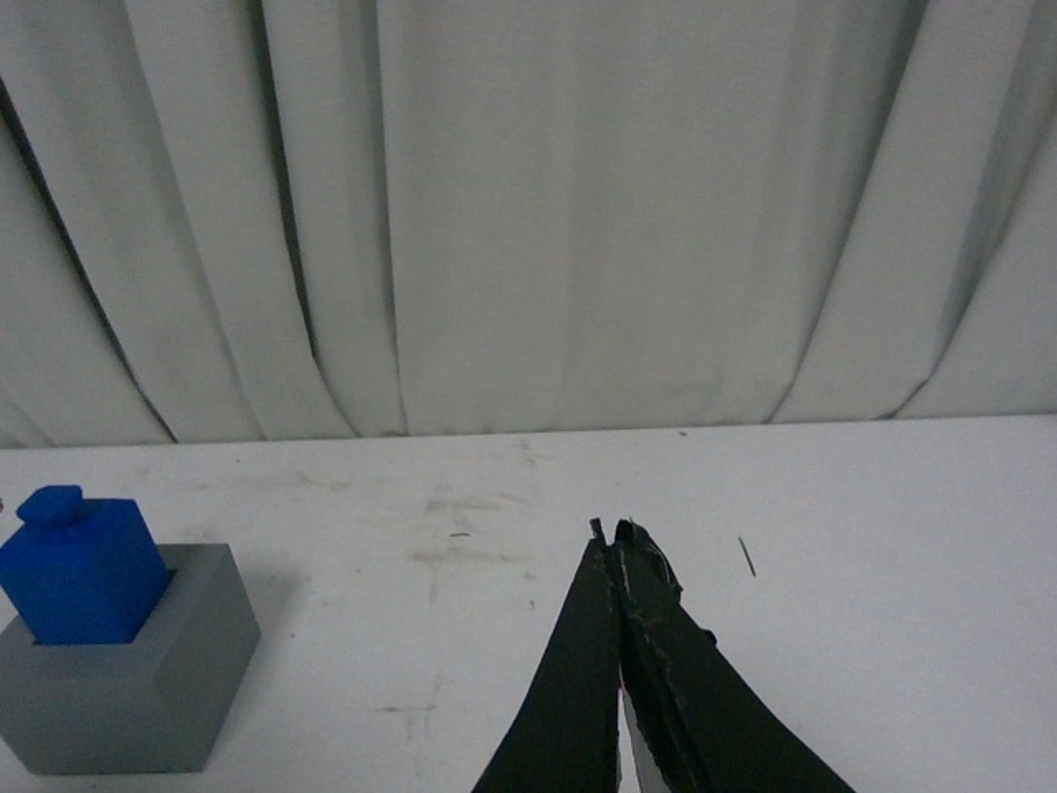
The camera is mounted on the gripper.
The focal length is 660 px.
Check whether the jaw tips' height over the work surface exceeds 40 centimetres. no
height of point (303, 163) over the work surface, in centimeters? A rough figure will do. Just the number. 26
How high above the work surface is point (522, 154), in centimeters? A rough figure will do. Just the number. 26
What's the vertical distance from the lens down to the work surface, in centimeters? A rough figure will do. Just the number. 34
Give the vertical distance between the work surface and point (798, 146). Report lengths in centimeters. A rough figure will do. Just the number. 26
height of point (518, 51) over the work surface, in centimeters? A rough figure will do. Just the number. 32
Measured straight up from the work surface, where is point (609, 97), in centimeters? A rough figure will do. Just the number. 29
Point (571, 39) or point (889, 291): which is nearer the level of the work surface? point (889, 291)
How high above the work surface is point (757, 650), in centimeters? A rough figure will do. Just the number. 0
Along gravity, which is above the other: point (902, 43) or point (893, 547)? point (902, 43)
